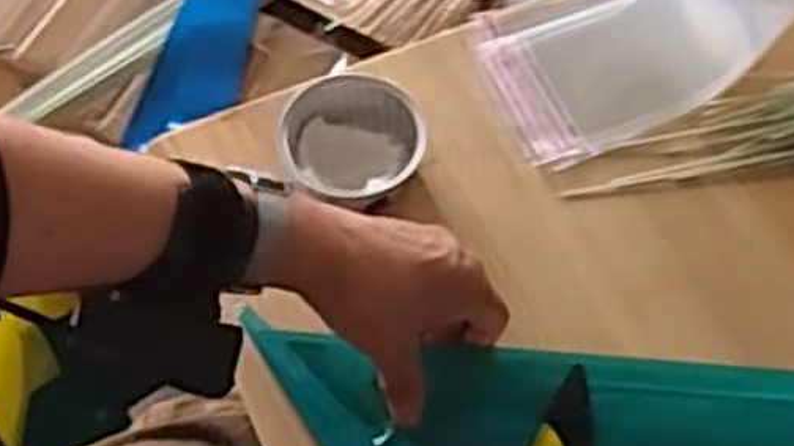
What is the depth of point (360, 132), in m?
0.648
